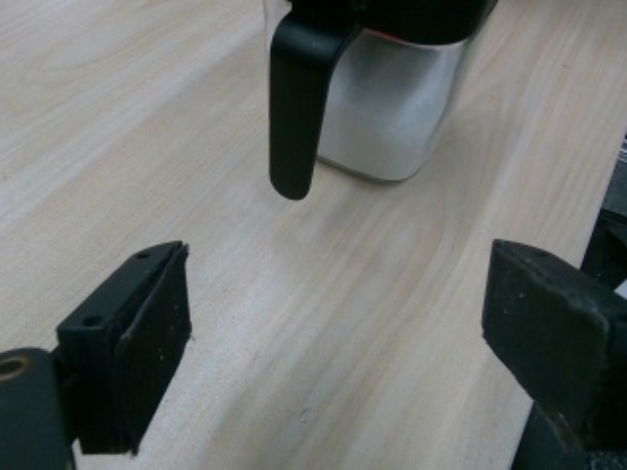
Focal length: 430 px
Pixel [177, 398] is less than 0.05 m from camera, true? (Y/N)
N

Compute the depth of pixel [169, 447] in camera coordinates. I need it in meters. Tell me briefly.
The camera is separated from pixel [169, 447] by 0.123 m.

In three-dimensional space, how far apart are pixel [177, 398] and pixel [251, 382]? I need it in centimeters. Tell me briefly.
The vector from pixel [177, 398] to pixel [251, 382] has a length of 2.3 cm.

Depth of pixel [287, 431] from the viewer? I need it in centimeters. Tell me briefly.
The distance from the camera to pixel [287, 431] is 12.7 cm.

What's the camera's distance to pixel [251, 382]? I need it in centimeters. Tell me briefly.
Pixel [251, 382] is at a depth of 13.5 cm.

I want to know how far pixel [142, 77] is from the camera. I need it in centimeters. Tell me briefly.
From the lens, pixel [142, 77] is about 21.2 cm away.

